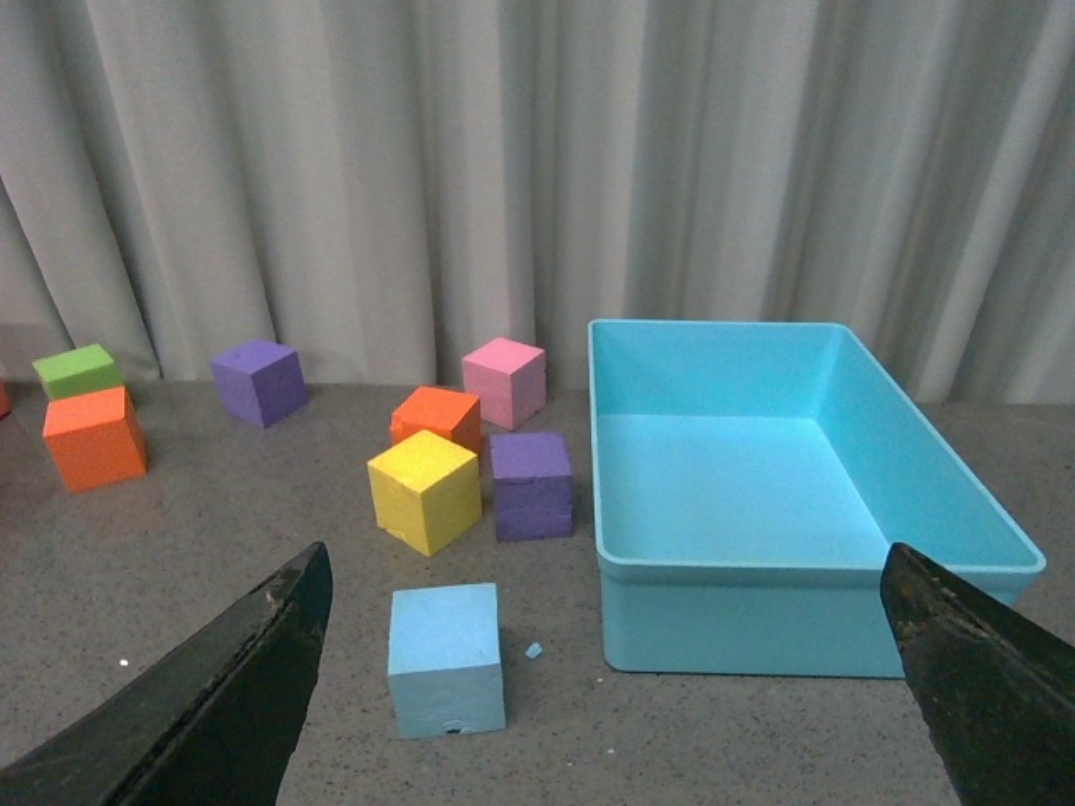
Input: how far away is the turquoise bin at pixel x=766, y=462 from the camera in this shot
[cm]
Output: Somewhere near 59.9 cm.
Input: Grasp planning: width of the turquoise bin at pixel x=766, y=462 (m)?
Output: Just about 0.280 m.
